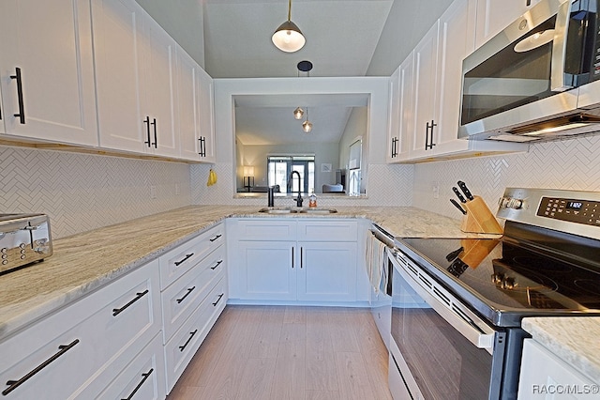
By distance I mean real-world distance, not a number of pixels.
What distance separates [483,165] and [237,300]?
2.31 meters

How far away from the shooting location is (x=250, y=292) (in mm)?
2574

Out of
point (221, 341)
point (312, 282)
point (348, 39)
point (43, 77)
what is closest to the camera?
point (43, 77)

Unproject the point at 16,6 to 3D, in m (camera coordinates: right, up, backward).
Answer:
(-0.98, 0.67, -0.95)

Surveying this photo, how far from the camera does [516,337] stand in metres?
0.68

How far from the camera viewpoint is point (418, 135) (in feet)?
6.91

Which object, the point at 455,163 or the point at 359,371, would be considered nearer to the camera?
the point at 359,371

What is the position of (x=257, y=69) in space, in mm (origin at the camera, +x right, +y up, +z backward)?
(-680, 2069, -4383)

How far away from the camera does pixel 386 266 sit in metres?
1.72

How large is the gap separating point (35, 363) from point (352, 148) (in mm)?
6673

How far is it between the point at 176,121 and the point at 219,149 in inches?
36.6

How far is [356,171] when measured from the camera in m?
6.20

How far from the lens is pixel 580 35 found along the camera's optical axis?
744mm

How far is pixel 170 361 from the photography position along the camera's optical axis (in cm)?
144

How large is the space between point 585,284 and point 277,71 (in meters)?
4.39

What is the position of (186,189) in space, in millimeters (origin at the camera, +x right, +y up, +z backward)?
(-1258, 119, -3037)

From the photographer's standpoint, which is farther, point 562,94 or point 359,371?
point 359,371

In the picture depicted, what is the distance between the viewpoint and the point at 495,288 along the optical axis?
0.84 m

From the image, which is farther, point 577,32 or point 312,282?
point 312,282

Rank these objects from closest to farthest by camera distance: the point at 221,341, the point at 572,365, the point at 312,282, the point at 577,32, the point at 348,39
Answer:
the point at 572,365 → the point at 577,32 → the point at 221,341 → the point at 312,282 → the point at 348,39

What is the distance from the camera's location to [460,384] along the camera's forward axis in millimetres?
870

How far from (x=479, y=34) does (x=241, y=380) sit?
2325mm

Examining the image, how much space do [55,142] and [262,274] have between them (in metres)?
1.82
